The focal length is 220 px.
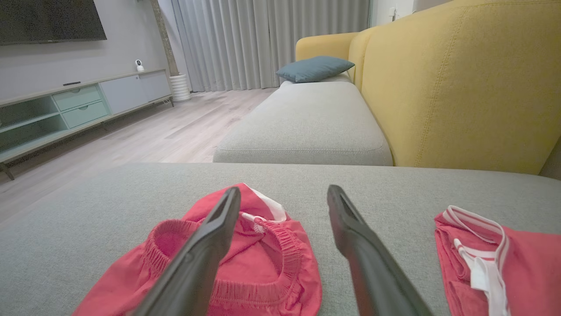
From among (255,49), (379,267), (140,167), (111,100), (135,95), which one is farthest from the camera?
(255,49)

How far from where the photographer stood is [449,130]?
46.6 cm

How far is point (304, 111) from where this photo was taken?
843 mm

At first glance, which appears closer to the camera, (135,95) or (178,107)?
(135,95)

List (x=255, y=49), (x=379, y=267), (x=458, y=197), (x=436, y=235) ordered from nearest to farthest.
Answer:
(x=379, y=267)
(x=436, y=235)
(x=458, y=197)
(x=255, y=49)

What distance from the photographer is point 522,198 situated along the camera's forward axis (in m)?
0.315

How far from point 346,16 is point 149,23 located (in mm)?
2757

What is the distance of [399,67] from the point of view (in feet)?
2.080

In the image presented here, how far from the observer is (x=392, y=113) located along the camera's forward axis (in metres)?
0.668

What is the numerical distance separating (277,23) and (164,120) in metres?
2.250

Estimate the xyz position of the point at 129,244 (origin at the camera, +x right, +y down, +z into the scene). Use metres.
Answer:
(-0.213, 0.096, 0.299)

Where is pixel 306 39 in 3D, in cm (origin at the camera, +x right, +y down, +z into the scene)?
(31.0, -166.1, 260.0)

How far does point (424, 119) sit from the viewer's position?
489 millimetres

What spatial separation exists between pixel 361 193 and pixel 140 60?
3558 millimetres

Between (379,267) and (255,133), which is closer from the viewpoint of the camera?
(379,267)

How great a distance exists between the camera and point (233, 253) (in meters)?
0.238

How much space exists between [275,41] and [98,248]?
3760 millimetres

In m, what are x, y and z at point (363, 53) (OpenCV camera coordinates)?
(0.550, -0.816, 1.415)

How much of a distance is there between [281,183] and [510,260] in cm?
30.3

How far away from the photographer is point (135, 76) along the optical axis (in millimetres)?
2381

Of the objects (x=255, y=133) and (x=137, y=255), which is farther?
(x=255, y=133)

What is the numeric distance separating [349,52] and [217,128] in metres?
1.577

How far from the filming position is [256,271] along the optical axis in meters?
0.227
